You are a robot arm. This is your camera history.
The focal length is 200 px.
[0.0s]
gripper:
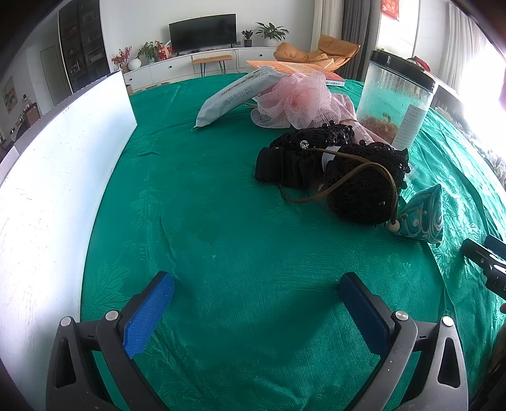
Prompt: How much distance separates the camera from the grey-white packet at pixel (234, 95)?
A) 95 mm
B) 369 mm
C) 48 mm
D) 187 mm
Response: D

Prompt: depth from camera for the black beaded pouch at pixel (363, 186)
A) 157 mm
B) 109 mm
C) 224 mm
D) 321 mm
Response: B

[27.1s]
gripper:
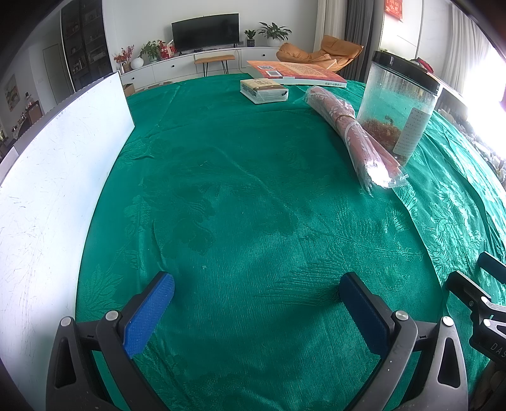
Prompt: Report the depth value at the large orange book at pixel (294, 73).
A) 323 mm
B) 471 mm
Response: A

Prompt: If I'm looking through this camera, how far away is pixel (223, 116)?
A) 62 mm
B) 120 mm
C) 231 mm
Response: C

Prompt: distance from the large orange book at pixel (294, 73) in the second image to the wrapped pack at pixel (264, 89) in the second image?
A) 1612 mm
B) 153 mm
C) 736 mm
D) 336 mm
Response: B

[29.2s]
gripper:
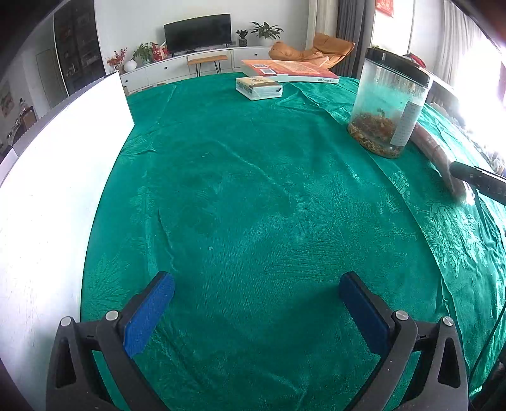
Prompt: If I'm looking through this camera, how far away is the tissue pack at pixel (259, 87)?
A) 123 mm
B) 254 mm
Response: B

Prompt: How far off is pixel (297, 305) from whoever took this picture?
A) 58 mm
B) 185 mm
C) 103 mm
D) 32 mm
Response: C

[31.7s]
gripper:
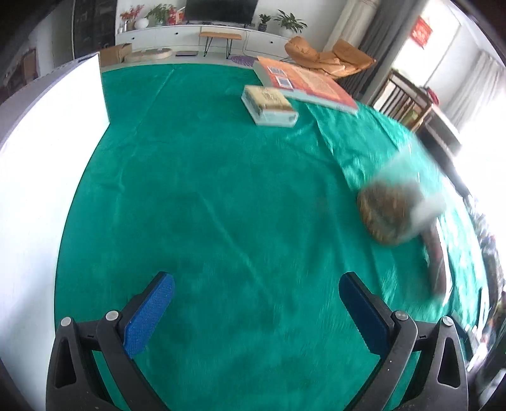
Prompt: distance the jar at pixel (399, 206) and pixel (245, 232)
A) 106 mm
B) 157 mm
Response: B

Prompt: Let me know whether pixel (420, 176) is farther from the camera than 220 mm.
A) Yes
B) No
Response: B

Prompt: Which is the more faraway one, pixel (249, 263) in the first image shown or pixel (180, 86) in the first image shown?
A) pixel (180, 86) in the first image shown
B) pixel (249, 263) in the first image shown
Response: A

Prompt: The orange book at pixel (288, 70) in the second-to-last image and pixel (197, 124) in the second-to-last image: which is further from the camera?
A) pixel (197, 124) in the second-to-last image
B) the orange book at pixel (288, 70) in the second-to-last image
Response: B

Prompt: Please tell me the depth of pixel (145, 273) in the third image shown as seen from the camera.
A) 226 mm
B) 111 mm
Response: B

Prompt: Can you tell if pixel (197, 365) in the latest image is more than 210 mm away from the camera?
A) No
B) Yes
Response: A

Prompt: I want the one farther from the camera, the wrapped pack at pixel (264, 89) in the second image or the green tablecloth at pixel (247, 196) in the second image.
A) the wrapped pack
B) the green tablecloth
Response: A

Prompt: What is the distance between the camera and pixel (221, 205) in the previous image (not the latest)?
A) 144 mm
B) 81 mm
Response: A

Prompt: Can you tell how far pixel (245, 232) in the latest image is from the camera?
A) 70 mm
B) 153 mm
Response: B

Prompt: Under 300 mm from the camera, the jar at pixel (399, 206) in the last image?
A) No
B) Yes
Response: B

